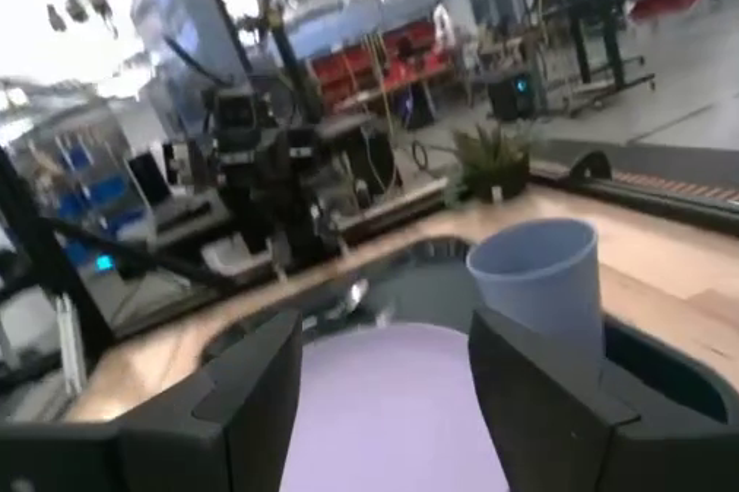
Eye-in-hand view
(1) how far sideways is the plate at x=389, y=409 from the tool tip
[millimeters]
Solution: right 28 millimeters
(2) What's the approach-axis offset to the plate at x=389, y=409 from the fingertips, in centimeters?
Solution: 22.6 centimeters
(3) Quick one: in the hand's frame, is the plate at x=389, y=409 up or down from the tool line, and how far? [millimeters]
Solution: down 207 millimeters
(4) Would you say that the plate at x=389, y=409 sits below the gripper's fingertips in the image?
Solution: yes
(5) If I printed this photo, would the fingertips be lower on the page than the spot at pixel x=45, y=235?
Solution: yes
